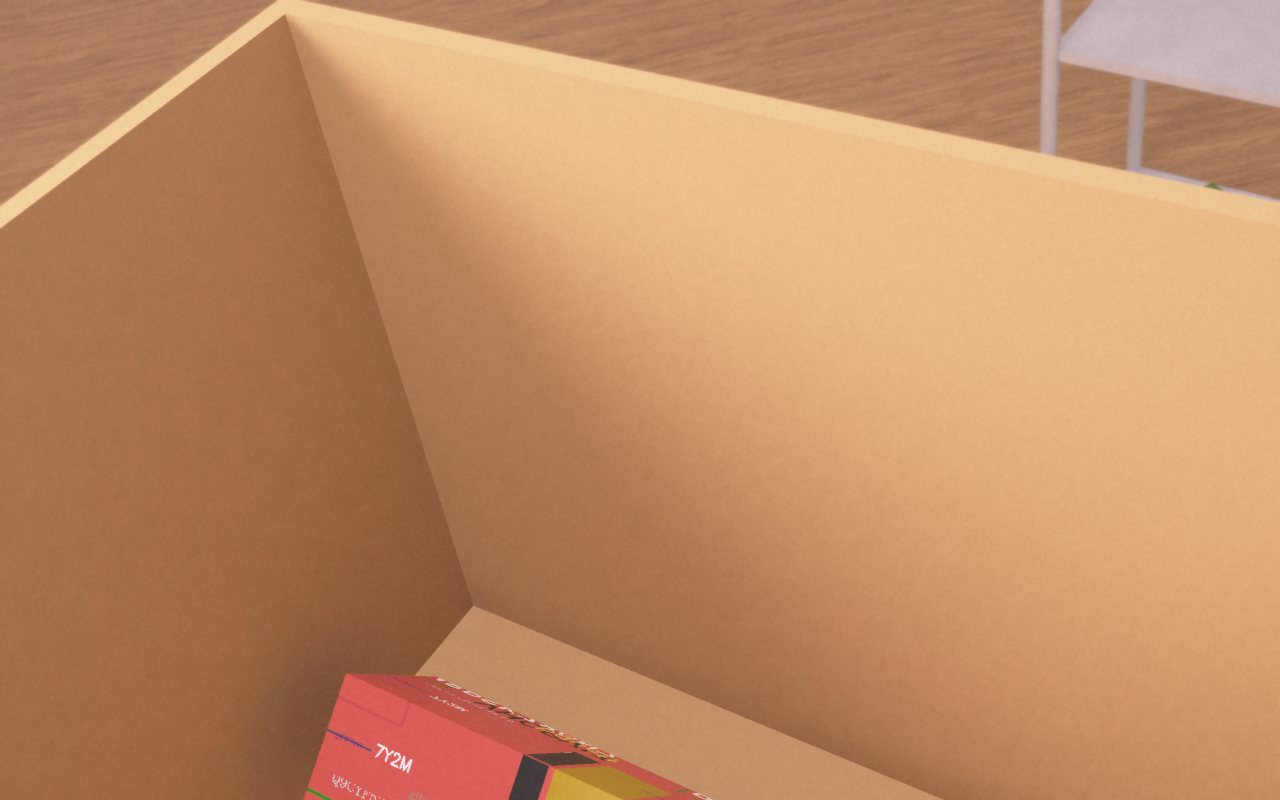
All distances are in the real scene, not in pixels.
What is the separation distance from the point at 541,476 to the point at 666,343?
84 mm

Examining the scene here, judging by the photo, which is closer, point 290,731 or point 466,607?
point 290,731

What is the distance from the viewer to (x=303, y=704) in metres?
0.475

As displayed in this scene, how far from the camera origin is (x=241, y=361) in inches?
16.30

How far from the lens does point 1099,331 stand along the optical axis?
321mm

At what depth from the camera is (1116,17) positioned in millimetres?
1705

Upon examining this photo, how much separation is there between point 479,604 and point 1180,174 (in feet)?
5.486

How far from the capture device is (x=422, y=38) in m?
0.376

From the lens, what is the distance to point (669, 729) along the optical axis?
0.491 m

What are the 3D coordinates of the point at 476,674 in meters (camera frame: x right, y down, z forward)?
(-0.051, 0.086, 0.517)

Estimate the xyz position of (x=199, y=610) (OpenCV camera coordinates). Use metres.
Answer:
(-0.114, 0.054, 0.426)

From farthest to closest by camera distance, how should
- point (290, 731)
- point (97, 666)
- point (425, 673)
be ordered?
point (425, 673)
point (290, 731)
point (97, 666)

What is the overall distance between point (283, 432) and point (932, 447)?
0.566ft

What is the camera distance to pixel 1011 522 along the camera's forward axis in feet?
1.217

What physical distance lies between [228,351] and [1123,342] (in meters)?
0.215

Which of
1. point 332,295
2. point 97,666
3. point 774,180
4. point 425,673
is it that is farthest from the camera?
point 425,673

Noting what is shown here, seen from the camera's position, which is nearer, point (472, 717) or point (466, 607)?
point (472, 717)

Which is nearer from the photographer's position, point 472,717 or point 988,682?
point 988,682

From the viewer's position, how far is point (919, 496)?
382 mm

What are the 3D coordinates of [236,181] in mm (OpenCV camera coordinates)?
(-97, -52, 396)

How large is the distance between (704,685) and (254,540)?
0.141 meters

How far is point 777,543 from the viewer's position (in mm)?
425

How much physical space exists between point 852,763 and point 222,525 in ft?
0.621
